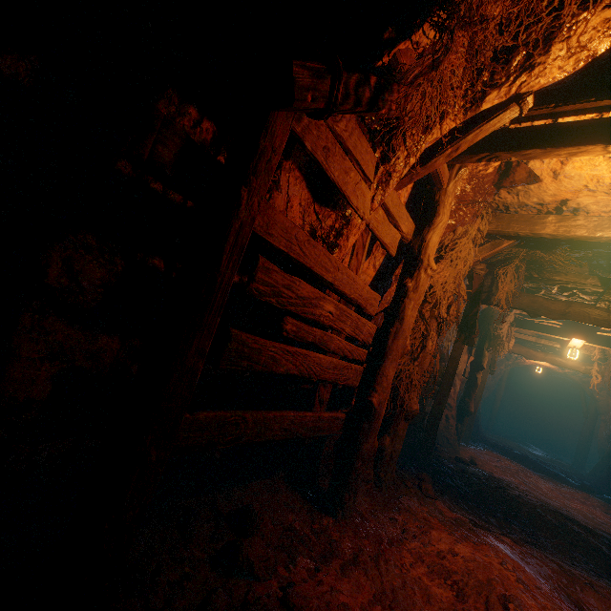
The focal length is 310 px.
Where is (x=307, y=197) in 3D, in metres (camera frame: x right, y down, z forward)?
(0.02, -0.86, 2.42)

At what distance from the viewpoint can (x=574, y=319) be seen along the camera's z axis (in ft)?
18.8

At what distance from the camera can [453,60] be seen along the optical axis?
1769 millimetres

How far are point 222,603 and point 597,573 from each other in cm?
555

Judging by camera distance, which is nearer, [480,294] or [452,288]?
[452,288]

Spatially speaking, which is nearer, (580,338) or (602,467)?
(580,338)

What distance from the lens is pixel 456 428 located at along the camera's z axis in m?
9.12

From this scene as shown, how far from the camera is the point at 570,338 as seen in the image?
857 cm

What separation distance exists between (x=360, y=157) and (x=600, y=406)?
19.9 m

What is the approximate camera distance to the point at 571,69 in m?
2.41

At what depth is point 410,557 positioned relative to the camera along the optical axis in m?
3.12

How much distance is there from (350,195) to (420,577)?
357 centimetres

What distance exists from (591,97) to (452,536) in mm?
4511

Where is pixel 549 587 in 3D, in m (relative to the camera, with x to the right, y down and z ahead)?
(2.62, 3.03, 3.29)

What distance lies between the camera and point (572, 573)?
368cm

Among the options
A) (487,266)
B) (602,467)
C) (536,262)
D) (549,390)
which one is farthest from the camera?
(549,390)

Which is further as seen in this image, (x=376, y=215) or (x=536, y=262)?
(x=536, y=262)

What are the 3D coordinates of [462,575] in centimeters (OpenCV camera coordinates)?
(151, 259, 293)

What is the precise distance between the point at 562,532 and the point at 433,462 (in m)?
2.29

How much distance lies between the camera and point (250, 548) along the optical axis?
7.17ft

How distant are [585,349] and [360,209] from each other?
36.8 ft

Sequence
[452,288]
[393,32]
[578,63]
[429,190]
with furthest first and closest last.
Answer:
1. [452,288]
2. [429,190]
3. [578,63]
4. [393,32]

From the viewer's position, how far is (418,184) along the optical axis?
3871 millimetres
